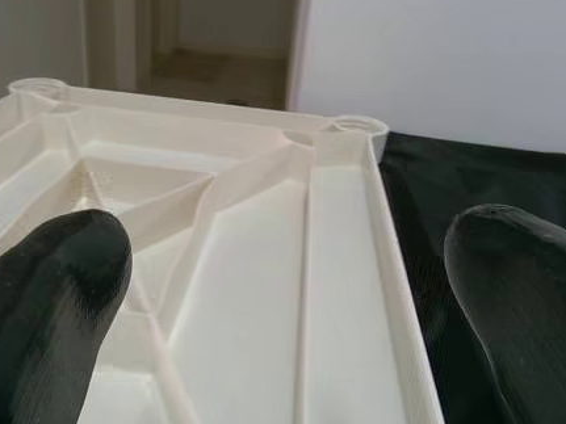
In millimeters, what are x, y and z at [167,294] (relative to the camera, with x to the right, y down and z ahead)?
(-60, 43, 281)

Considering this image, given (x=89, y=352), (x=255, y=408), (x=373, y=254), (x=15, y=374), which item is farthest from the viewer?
(x=373, y=254)

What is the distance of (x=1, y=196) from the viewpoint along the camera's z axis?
34.5 cm

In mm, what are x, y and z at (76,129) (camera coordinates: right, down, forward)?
(-168, -68, 427)

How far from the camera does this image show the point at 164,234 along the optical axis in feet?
1.079

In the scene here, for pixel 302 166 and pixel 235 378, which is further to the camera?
pixel 302 166

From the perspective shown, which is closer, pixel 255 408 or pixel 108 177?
pixel 255 408

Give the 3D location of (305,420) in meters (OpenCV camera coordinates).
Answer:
(0.008, 0.079, 0.209)

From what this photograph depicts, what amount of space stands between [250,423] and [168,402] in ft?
0.115

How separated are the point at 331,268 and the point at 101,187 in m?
0.184

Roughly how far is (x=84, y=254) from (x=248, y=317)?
0.192m

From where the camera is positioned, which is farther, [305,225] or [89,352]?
[305,225]

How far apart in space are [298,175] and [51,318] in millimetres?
376

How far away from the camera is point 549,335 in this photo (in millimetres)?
73

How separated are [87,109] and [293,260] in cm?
23.2

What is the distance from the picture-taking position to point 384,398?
0.714 ft

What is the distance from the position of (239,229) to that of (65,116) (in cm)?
19.0

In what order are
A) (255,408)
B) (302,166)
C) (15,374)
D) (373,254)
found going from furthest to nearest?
(302,166) > (373,254) > (255,408) > (15,374)

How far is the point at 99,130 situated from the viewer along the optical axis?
1.425 ft

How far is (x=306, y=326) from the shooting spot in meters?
0.255

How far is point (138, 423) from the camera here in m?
0.207

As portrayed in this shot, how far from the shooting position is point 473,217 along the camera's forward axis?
98 mm

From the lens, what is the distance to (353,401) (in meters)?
0.216
